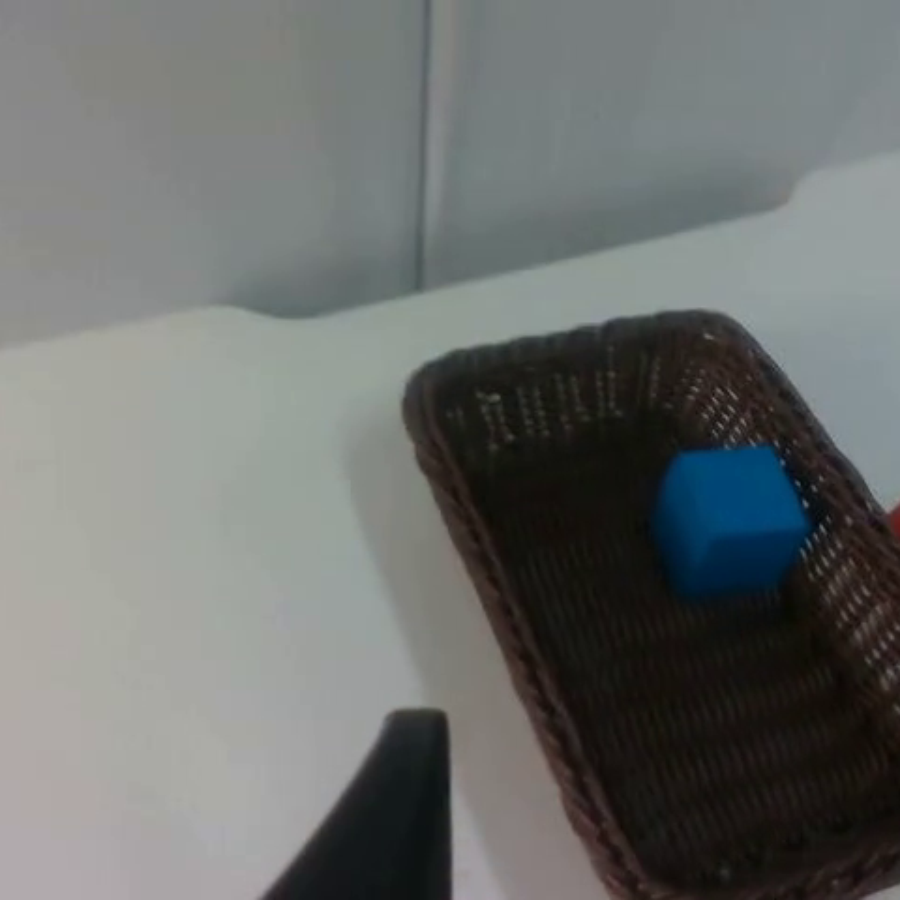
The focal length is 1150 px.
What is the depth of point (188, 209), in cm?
61.7
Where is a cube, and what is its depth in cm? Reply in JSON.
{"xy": [728, 520], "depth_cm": 51.5}
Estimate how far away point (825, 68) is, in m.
0.743
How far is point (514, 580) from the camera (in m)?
0.551
